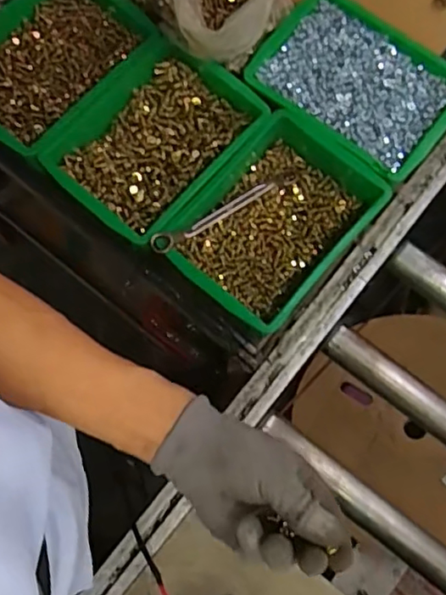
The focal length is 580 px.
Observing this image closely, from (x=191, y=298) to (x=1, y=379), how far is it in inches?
14.37

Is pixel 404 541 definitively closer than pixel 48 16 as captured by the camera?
Yes

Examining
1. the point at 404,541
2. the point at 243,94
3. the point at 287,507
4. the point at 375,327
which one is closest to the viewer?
the point at 287,507

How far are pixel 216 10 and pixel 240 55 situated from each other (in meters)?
0.06

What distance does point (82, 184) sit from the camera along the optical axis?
0.73 metres

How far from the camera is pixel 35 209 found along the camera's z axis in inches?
45.91

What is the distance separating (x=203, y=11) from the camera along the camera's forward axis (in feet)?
2.45

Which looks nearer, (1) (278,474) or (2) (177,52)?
(1) (278,474)

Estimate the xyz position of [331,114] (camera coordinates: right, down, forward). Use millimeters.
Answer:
(139, -235, 756)

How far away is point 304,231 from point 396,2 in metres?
0.38

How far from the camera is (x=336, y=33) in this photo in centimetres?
78.3

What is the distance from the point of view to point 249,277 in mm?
727

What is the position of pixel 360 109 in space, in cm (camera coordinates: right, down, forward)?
(17.8, -24.1, 75.7)

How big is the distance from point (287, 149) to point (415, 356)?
44.8 cm

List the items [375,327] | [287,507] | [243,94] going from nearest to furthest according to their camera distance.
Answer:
[287,507] < [243,94] < [375,327]

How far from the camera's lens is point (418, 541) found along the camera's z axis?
2.265 feet

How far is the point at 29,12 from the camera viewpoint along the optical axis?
0.80 meters

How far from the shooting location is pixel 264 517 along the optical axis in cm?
41.3

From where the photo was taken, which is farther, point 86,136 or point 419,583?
point 419,583

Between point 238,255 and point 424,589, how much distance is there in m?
0.73

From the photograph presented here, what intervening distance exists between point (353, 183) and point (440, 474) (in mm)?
468

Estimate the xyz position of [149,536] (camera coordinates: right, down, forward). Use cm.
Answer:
(-8.6, 28.1, 66.8)

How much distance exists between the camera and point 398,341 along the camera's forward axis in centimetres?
100.1
